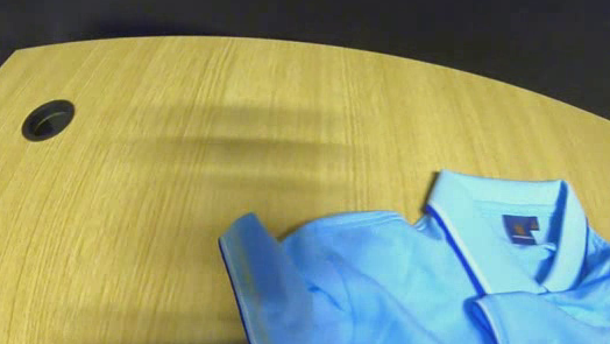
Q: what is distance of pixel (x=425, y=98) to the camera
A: 37.8 centimeters
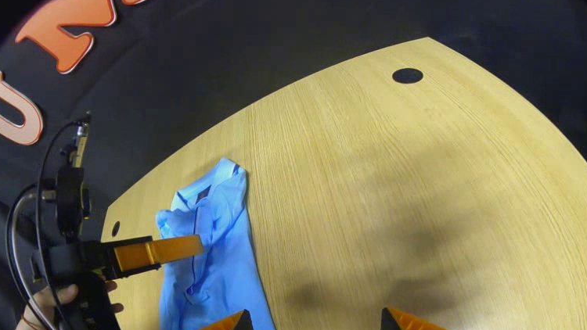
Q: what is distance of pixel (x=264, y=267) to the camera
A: 28.4 centimeters
